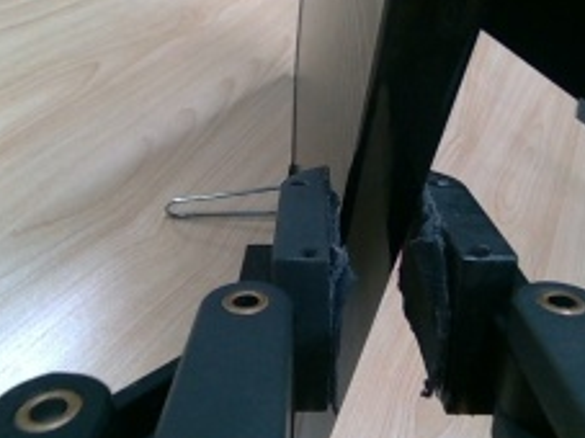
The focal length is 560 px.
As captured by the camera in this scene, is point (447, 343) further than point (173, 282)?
No

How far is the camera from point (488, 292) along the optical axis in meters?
0.080

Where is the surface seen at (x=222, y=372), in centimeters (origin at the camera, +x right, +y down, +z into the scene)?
(-0.8, 1.7, 6.2)

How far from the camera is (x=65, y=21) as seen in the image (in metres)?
0.364

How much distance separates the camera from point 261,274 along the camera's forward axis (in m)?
0.099

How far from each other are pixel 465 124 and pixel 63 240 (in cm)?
34.8

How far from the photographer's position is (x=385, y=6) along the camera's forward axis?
7.2 cm

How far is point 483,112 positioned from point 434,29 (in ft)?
1.550

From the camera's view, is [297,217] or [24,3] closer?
[297,217]

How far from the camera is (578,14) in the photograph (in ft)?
3.075

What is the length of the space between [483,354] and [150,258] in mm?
230

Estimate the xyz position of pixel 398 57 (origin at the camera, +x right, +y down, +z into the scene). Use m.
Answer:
(0.014, -0.022, 0.075)

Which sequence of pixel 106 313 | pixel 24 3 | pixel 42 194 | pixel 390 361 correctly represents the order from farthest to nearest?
pixel 24 3
pixel 390 361
pixel 42 194
pixel 106 313

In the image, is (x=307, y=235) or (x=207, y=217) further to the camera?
(x=207, y=217)

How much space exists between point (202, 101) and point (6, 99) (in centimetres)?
11.6

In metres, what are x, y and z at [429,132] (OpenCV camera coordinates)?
(0.020, -0.013, 0.081)

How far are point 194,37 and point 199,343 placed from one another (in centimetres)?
37.5

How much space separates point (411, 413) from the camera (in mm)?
298

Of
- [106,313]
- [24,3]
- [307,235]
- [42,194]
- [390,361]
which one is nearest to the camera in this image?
[307,235]

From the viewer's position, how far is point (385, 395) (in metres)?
0.298

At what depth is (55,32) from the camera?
0.356 metres

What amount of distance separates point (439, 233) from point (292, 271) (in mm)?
26

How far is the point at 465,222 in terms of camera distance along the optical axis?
8.9cm
